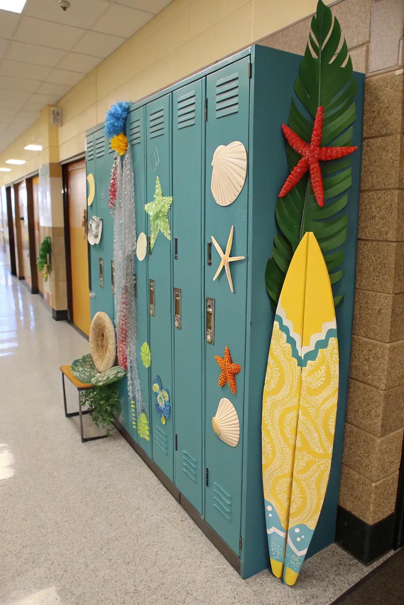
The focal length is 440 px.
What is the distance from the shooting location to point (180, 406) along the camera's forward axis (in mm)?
2502

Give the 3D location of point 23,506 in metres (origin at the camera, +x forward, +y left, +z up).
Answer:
(2.64, 1.06, -1.22)

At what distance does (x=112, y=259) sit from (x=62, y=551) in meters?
1.91

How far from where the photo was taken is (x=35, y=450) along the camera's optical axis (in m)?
3.27

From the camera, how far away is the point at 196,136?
84.5 inches

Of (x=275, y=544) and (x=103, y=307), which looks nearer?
(x=275, y=544)

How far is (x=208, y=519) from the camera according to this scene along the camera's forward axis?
2328 millimetres

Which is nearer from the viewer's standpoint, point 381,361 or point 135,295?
point 381,361

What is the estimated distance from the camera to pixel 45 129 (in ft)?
22.5

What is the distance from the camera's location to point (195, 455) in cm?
239

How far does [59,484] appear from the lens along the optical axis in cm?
285

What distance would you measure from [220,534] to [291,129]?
1.94m

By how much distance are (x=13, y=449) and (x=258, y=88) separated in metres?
2.95

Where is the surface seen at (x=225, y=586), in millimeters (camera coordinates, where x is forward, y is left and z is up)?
(2047, -108, -1312)

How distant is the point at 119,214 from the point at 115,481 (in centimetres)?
178

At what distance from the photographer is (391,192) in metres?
1.91

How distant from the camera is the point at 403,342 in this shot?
80.4 inches

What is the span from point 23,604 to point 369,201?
2380 millimetres

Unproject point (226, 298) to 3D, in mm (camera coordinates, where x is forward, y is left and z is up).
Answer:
(2020, -110, 19)

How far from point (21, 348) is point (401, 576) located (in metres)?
4.80

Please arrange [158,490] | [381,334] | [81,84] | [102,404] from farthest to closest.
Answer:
[81,84]
[102,404]
[158,490]
[381,334]

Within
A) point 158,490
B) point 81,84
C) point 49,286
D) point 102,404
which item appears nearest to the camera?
point 158,490

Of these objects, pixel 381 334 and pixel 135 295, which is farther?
pixel 135 295
